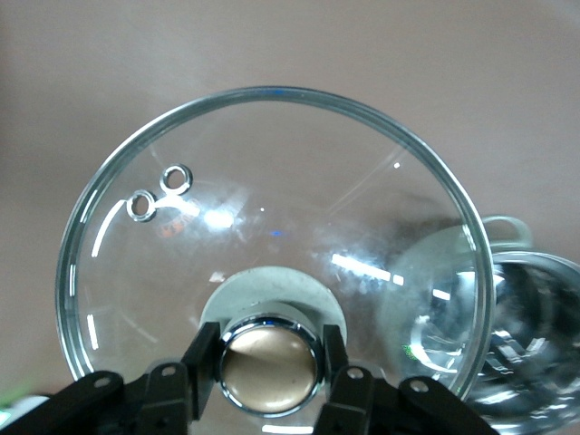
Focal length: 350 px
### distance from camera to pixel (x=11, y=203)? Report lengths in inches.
21.4 inches

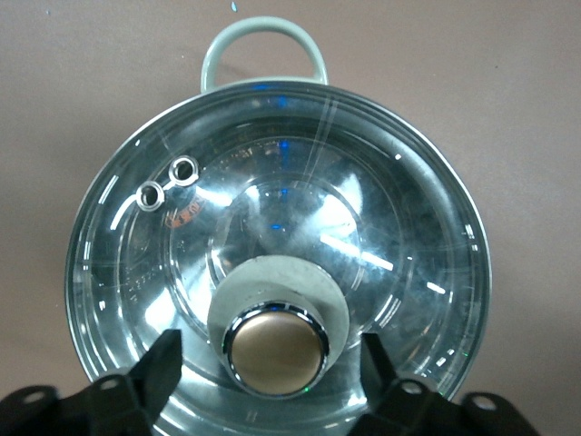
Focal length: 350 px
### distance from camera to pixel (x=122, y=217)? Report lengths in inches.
7.8 inches

